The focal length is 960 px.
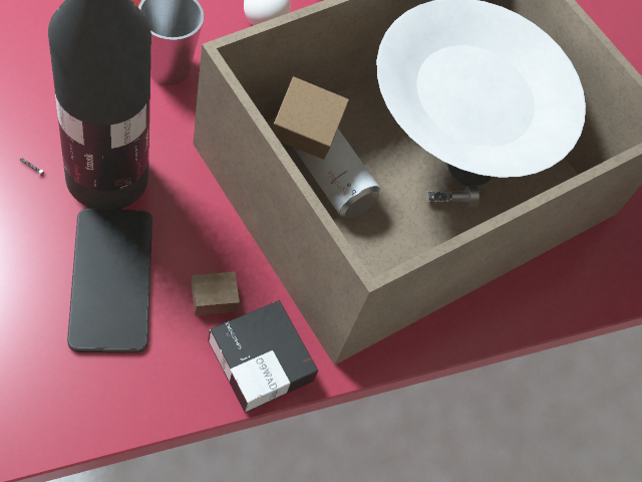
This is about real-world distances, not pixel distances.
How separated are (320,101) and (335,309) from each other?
219 millimetres

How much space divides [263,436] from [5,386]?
0.779 m

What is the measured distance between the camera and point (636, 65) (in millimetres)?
1246

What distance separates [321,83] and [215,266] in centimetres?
25.4

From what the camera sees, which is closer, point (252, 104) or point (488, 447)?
point (252, 104)

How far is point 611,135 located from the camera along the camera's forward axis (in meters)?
1.062

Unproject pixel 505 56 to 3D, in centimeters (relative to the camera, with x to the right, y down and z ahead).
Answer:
(20.3, -20.3, 105.1)

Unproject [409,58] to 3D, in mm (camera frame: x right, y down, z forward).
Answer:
(94, -194, 1016)

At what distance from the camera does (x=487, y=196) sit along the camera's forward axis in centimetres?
110.1

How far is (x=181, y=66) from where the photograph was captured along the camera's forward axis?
1.076m

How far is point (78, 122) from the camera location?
88.0 cm

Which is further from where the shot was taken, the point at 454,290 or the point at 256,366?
the point at 454,290

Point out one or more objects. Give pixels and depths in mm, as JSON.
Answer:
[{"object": "plate", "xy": [480, 87], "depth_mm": 1024}, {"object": "cup", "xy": [173, 50], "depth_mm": 1041}, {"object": "box", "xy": [262, 355], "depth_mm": 930}, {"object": "phone", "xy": [110, 281], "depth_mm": 965}]

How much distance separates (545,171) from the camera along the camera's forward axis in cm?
113.3

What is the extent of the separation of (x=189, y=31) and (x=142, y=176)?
0.196 m

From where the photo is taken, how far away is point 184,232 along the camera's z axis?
3.332 ft

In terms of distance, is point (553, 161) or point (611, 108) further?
point (611, 108)

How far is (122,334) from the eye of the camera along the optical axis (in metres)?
0.940
